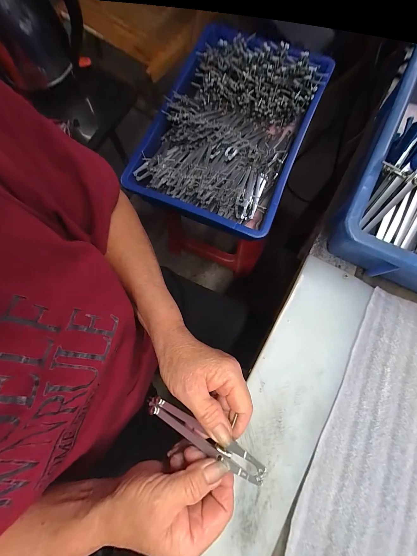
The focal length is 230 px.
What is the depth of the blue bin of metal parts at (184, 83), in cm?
44.7
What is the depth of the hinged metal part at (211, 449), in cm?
21.0
